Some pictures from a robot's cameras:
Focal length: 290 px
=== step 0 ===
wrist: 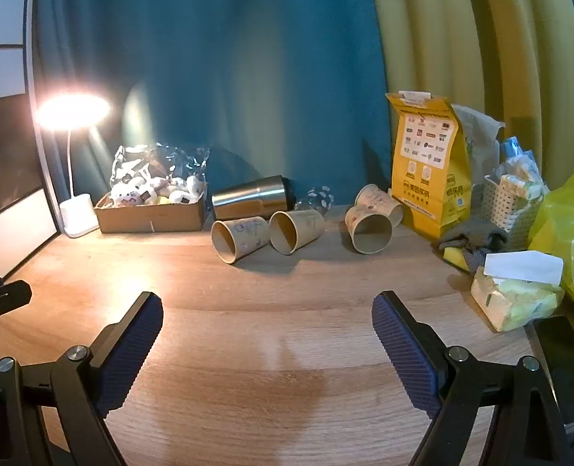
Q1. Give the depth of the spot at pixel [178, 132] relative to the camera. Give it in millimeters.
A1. Around 595 mm.

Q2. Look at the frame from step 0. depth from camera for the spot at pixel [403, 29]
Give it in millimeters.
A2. It's 480 mm away.

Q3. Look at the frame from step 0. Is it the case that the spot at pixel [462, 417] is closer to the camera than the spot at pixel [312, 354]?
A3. yes

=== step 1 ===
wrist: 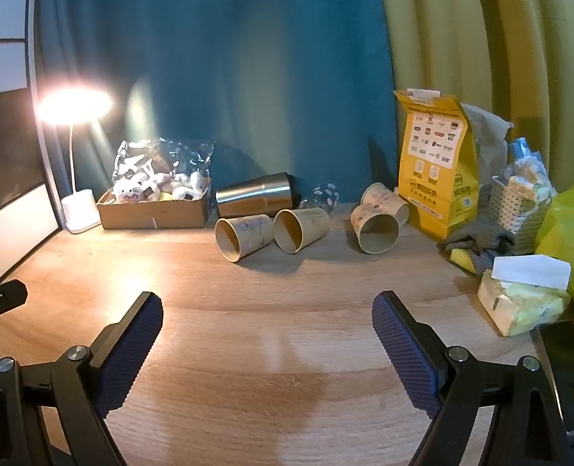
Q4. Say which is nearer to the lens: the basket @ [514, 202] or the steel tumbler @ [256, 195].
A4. The nearer one is the basket.

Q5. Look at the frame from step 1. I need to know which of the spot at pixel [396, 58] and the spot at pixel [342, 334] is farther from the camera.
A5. The spot at pixel [396, 58] is the more distant one.

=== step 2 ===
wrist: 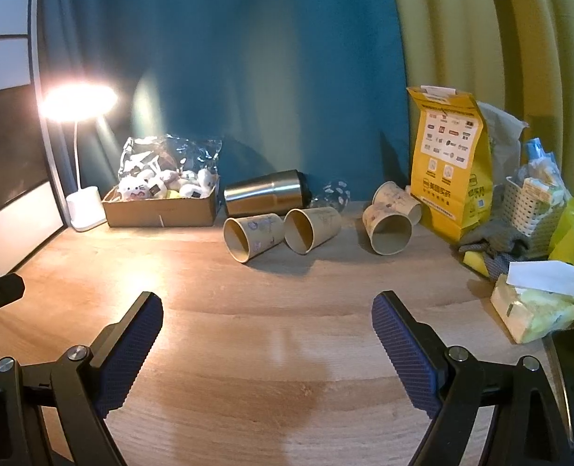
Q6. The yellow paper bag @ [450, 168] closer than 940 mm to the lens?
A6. yes

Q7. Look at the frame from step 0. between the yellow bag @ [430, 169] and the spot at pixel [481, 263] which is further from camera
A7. The yellow bag @ [430, 169] is more distant.

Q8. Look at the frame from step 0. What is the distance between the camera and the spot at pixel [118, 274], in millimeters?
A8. Around 439 mm.

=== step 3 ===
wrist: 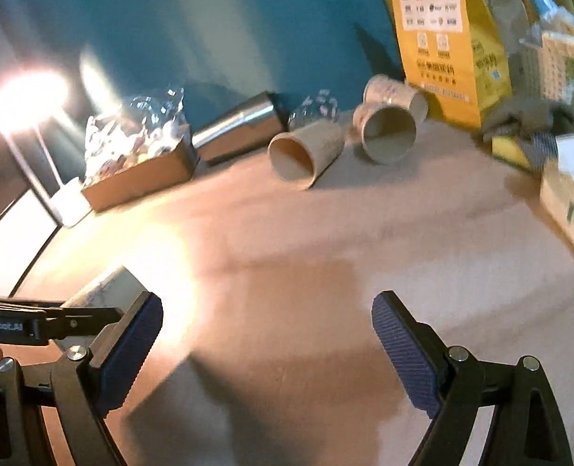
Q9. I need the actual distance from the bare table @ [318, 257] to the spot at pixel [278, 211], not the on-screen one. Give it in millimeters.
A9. About 94 mm, straight-line.

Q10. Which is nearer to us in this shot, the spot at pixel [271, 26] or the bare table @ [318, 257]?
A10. The bare table @ [318, 257] is in front.

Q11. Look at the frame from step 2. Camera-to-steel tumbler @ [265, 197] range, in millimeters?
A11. 562 mm.

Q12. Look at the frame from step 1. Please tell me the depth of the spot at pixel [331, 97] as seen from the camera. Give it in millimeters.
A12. About 557 mm.

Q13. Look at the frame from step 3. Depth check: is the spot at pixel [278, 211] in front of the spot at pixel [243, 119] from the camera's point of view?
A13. yes

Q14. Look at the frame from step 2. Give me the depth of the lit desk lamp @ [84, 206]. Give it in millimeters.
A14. Its depth is about 567 mm.

